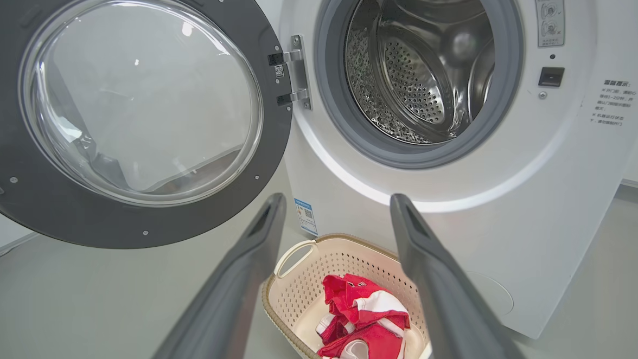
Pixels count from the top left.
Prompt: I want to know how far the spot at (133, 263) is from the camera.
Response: About 74.1 cm.

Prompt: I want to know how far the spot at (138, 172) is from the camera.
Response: About 34.7 cm.

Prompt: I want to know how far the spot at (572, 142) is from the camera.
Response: About 27.0 cm.

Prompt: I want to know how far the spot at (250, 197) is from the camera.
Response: About 48.7 cm.

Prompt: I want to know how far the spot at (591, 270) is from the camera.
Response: About 54.5 cm.

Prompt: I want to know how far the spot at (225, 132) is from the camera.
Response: About 40.6 cm.

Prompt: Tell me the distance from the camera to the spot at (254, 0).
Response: About 40.6 cm.

